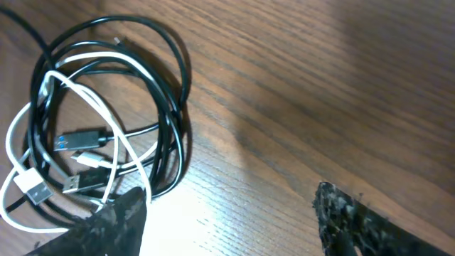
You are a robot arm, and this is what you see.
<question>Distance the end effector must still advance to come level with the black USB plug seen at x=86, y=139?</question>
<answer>roughly 0.087 metres</answer>
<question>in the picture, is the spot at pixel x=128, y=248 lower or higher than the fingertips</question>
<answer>lower</answer>
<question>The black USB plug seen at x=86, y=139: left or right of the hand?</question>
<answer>left</answer>
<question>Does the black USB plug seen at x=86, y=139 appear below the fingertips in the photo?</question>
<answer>no</answer>
